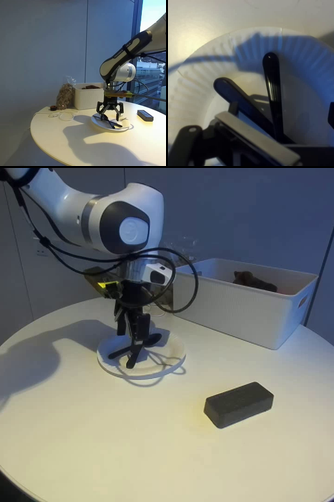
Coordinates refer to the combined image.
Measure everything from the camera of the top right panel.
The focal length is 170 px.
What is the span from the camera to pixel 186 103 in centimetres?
17.5

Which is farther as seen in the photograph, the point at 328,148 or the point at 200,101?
the point at 200,101

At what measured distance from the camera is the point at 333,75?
0.174 metres

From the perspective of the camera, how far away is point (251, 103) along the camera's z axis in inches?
6.92

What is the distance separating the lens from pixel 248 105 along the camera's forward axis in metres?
0.175

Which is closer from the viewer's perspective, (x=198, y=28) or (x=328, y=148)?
(x=328, y=148)

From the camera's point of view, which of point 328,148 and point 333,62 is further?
point 333,62

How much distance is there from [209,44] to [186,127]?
0.089 meters

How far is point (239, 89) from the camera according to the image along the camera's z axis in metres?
0.176

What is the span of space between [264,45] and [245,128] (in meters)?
0.094

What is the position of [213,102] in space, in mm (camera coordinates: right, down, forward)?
(-41, 21, 183)

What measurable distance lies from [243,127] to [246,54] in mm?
89

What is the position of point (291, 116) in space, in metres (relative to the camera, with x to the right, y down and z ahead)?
(0.045, 0.037, 0.187)

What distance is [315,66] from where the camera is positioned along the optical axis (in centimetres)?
17.2

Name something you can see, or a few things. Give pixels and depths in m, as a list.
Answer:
- spoon handle (273, 87): 0.170 m
- knife handle (242, 101): 0.174 m

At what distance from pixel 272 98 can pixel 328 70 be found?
0.209ft

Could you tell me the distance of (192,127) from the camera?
4.00 inches

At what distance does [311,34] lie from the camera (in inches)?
6.89
